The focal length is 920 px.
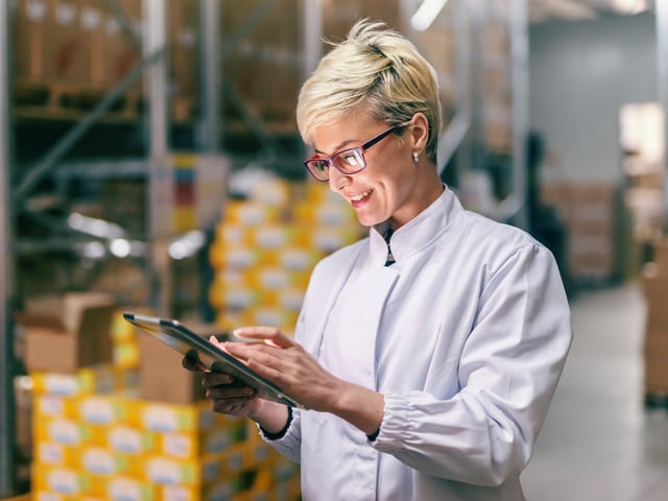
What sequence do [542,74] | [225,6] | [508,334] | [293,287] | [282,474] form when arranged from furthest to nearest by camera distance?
[542,74]
[225,6]
[293,287]
[282,474]
[508,334]

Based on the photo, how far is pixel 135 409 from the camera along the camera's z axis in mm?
3727

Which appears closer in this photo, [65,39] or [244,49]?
[65,39]

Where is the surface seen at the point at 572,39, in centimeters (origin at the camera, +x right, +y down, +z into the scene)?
(439, -389, 1689)

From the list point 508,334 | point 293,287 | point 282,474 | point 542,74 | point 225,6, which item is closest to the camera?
point 508,334

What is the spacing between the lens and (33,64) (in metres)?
5.08

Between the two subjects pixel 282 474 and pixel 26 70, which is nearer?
pixel 282 474

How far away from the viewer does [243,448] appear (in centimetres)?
383

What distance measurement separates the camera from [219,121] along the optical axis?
19.9ft

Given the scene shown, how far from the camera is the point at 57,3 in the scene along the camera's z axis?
5.24 metres

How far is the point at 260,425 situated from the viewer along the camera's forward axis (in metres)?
1.91

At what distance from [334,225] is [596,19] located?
44.0 ft

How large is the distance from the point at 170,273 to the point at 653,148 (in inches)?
518

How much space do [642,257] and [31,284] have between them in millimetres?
11278

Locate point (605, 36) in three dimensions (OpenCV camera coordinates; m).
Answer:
(4.91, -3.87, 16.58)

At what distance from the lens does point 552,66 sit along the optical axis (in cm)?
1712

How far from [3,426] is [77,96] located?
6.78 ft

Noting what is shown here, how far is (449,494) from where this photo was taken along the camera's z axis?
1.65m

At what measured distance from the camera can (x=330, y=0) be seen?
276 inches

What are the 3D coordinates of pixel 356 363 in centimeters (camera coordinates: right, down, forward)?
(4, 21, 171)

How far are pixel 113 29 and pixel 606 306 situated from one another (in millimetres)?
8420

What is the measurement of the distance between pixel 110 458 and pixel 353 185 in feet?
8.29

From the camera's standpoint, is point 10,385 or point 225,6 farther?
point 225,6
